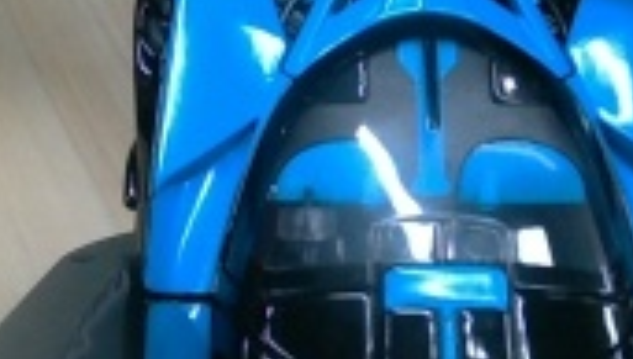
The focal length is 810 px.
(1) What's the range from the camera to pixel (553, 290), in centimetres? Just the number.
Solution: 7.4
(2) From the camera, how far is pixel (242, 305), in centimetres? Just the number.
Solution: 7.7
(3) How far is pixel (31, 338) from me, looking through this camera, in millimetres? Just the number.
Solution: 70
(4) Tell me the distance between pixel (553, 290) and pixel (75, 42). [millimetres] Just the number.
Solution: 139
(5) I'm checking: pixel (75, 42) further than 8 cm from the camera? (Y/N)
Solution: Y
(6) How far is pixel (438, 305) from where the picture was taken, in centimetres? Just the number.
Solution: 7.2
